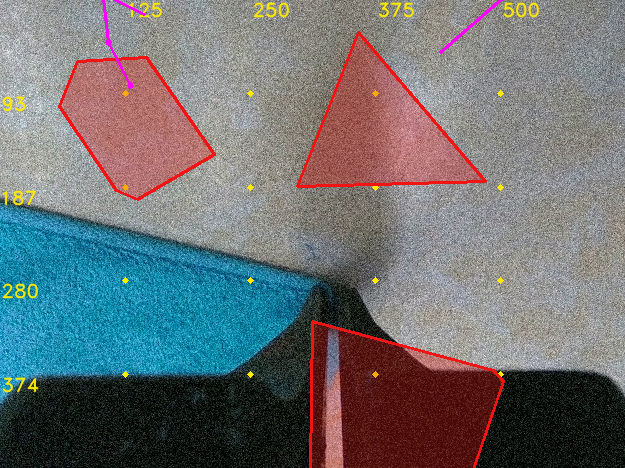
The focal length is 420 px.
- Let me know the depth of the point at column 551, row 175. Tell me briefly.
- Around 12.7 cm.
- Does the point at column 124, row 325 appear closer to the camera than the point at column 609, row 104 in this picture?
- no
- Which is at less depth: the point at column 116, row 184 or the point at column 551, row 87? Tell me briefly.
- The point at column 551, row 87 is closest.
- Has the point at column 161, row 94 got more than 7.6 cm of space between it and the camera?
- yes
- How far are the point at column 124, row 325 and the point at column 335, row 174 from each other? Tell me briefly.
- They're about 9.5 cm apart.
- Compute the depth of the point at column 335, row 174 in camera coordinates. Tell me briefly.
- I'd say 13.1 cm.
